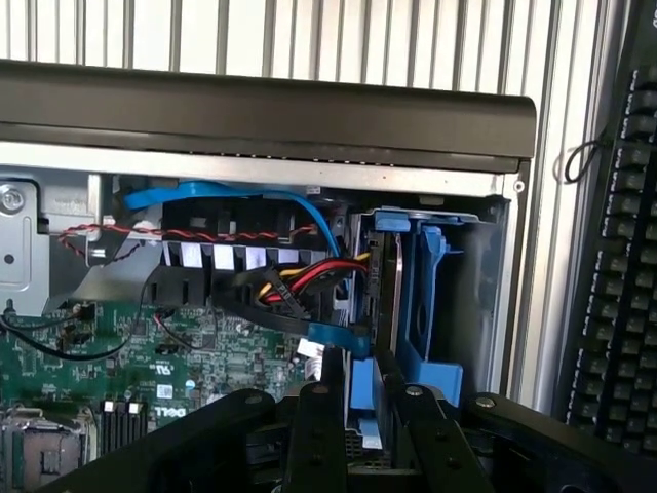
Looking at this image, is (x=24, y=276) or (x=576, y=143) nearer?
(x=24, y=276)

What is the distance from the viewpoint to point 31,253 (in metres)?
0.254

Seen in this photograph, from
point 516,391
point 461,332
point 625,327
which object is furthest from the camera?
point 516,391

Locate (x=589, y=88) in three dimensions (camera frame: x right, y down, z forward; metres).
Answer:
(0.230, -0.143, 0.352)

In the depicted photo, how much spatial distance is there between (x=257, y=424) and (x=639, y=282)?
0.360 meters

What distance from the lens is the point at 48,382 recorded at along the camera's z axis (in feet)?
1.134

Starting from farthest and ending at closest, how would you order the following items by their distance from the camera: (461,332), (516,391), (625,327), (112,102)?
(516,391) > (625,327) > (461,332) > (112,102)

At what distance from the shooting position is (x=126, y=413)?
0.334 m

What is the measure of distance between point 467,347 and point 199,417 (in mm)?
173

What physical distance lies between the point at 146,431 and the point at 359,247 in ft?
0.905

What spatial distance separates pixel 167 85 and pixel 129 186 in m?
0.056

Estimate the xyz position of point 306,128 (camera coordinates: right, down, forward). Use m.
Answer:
(-0.010, -0.054, 0.179)

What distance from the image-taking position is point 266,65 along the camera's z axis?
0.351 metres

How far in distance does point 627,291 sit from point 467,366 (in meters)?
0.209

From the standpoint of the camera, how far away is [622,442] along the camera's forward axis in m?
0.344

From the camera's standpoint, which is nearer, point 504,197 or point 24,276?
point 504,197

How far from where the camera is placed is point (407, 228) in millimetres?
196

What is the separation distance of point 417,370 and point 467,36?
0.295 m

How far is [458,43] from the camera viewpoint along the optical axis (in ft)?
1.148

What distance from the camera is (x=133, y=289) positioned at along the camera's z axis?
0.350 meters

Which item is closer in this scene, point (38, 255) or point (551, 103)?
point (38, 255)

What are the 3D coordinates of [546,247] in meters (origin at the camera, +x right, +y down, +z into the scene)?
(0.198, -0.004, 0.364)

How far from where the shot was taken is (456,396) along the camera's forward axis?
207 millimetres
